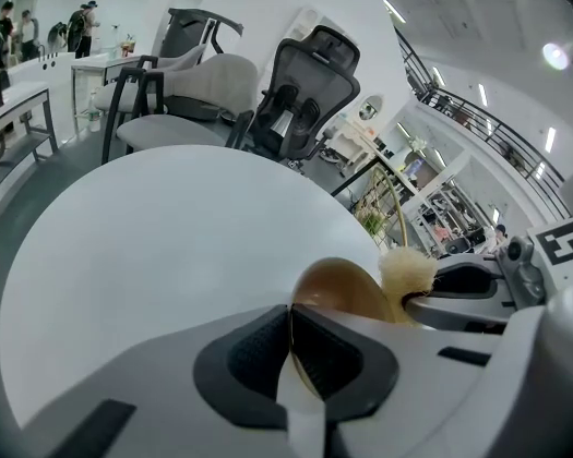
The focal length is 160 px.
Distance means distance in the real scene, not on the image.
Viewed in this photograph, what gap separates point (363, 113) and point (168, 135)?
3.365m

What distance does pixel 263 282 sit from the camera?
15.6 centimetres

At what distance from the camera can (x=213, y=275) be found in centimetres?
13.5

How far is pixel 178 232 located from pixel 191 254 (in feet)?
0.083

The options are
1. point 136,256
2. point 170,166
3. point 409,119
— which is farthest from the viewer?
point 409,119

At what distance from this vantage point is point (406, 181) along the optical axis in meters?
0.996

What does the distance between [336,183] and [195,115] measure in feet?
6.635

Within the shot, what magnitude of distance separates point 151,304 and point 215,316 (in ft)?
0.164

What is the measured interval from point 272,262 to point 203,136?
0.738m

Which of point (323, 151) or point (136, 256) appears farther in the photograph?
point (323, 151)

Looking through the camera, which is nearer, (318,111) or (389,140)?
(318,111)

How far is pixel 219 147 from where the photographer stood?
23.4 cm

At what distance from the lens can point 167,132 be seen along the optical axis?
518 mm

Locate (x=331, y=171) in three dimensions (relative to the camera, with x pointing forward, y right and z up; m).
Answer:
(2.515, 0.727, 0.927)

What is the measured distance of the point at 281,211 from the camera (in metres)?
0.226

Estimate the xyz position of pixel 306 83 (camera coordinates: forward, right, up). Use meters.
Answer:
(0.742, 0.114, 0.834)

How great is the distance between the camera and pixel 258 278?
155 mm

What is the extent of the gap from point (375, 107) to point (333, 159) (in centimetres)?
144.2

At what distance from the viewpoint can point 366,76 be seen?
1.985 metres

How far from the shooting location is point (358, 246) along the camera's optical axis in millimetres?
276

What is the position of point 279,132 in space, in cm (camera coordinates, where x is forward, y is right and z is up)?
(95.4, -4.2, 62.1)

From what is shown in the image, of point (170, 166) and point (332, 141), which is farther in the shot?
point (332, 141)

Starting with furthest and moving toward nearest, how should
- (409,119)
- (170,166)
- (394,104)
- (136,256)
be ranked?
(409,119) → (394,104) → (170,166) → (136,256)
